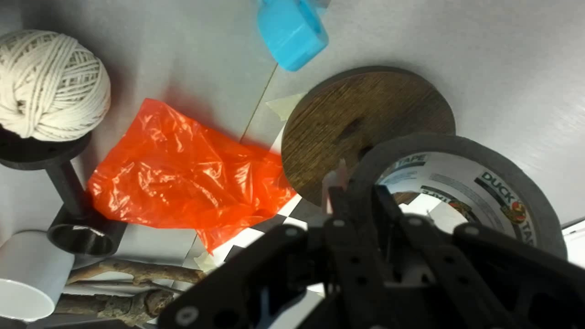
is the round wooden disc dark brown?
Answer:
yes, it's dark brown
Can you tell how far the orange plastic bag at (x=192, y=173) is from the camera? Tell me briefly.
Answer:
Depth: 33.2 cm.
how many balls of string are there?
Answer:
there's one ball of string.
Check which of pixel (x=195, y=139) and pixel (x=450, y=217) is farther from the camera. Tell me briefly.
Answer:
Pixel (x=450, y=217), I'd say.
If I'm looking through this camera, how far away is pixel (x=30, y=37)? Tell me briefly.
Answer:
22.3 cm from the camera.
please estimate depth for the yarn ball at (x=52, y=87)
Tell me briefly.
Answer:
Somewhere near 21.9 cm.
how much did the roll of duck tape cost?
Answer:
can't tell from the photo
